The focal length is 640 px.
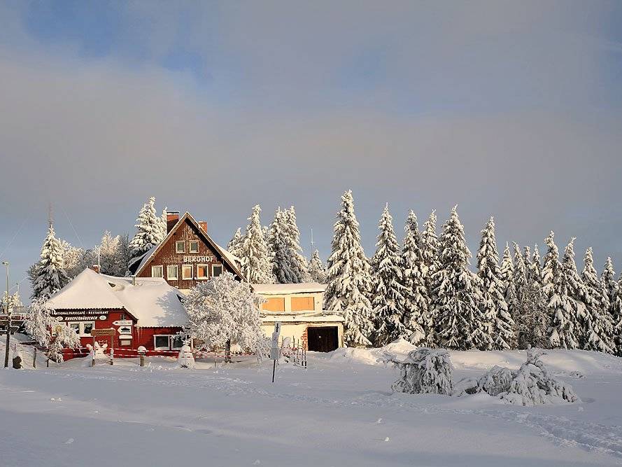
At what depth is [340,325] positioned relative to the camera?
53.6 m

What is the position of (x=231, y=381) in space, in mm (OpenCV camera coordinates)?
(-3179, 5963, 25540)

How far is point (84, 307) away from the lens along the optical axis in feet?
142

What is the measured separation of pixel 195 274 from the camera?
5682cm

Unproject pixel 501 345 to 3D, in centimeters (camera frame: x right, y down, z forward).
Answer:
(1577, 928, 5308)

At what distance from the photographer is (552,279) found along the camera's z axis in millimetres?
57843

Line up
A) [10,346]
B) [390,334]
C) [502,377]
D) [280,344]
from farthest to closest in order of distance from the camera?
[390,334], [280,344], [10,346], [502,377]

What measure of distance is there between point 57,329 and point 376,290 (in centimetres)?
2686

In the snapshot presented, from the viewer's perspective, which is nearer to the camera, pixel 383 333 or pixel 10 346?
pixel 10 346

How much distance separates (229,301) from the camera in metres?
42.1

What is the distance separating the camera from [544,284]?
58.2 meters

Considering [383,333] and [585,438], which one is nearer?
[585,438]

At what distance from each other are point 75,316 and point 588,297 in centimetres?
4297

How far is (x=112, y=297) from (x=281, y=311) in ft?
50.1

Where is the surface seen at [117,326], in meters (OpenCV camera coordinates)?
(-13.65, 6.55, 44.60)

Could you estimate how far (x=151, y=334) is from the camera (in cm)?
4611

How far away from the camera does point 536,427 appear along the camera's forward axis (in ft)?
47.3

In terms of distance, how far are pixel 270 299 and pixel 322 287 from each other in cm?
464

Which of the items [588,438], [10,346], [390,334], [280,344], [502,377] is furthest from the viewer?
[390,334]

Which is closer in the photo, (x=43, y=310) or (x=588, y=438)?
(x=588, y=438)

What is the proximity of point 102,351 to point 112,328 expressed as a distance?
5.09 metres

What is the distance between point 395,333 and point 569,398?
118 feet

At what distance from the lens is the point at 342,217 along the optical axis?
189ft
